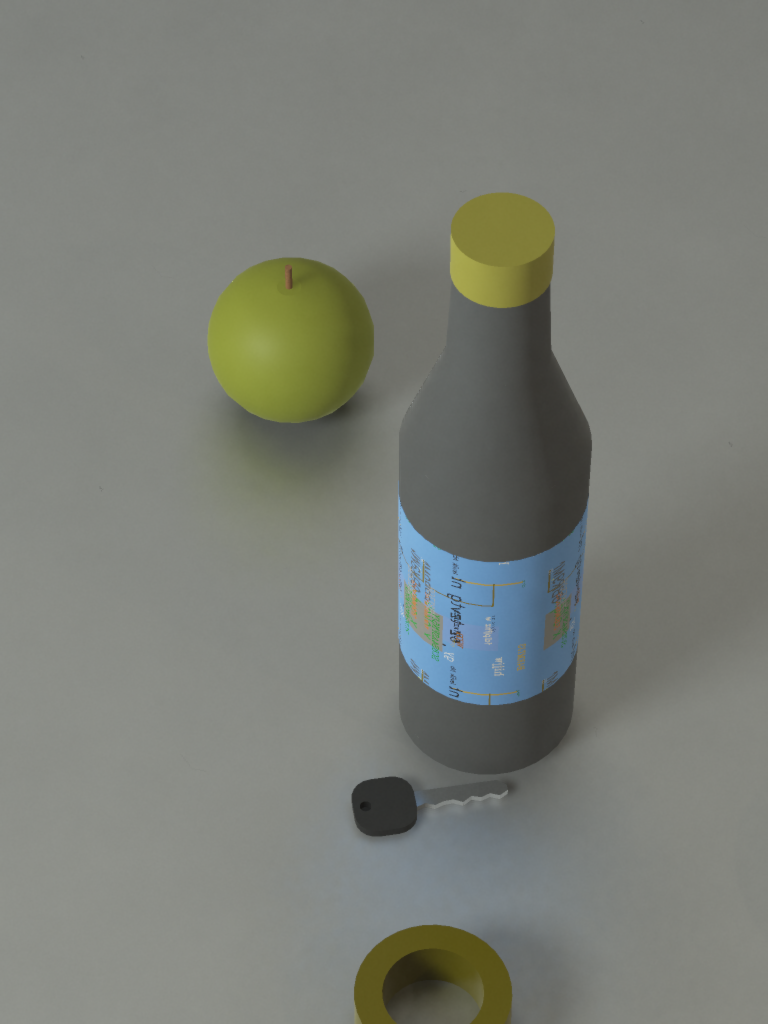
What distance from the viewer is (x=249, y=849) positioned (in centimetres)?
105.7

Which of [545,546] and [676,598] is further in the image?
[676,598]

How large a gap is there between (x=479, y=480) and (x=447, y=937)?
0.502ft

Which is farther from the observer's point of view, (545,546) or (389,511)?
(389,511)

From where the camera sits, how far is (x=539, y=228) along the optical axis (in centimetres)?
91.7

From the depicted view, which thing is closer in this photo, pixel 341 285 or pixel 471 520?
pixel 471 520

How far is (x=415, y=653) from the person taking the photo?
3.427ft

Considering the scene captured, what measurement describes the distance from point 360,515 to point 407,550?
13.9 cm

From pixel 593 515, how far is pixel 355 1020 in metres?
0.230

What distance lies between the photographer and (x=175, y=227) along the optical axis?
1.241 meters

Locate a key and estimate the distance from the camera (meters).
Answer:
(405,802), 1.065 meters

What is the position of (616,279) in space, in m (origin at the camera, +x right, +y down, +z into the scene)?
(0.089, -0.089, 1.222)

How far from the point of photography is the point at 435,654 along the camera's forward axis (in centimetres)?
103.4

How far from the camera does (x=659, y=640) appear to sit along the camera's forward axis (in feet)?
3.648

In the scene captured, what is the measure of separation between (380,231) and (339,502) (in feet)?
0.451

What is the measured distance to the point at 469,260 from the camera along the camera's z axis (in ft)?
2.987

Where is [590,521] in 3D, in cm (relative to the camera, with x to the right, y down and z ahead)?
(7.4, 0.3, 114.6)

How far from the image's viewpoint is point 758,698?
1.096 m
